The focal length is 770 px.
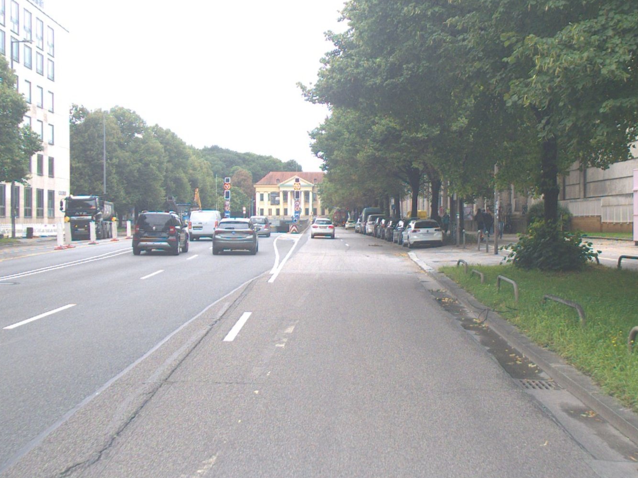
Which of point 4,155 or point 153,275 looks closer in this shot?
point 153,275

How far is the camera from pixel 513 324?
10665mm

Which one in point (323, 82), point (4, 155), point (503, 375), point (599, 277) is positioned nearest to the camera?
point (503, 375)

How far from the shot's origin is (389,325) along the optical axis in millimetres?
11536

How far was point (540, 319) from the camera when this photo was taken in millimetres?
9825

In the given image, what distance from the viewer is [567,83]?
8486 millimetres

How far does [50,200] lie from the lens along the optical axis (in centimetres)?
7490

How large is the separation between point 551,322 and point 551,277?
7.74 metres

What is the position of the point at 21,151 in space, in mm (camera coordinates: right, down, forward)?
(-18288, -5133, 47893)

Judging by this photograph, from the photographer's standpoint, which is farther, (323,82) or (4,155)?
(4,155)

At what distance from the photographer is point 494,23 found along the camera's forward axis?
33.3ft

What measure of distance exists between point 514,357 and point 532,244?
11.1 metres

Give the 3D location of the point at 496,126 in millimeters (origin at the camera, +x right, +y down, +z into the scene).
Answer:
(4647, -2807, 19966)

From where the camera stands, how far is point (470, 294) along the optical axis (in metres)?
15.1

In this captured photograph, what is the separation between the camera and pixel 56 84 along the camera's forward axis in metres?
76.5

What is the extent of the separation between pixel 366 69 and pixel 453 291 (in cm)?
507

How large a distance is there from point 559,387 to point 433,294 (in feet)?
29.1

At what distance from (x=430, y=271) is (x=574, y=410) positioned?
51.5 feet

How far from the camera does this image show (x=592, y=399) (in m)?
6.54

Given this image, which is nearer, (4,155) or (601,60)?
(601,60)

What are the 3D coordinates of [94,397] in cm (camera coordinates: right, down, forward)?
(-191, 129, 668)

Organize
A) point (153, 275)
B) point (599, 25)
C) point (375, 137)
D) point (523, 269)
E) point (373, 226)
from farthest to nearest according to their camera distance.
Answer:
point (373, 226) > point (375, 137) > point (153, 275) > point (523, 269) > point (599, 25)

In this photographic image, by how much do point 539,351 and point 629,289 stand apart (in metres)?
6.30
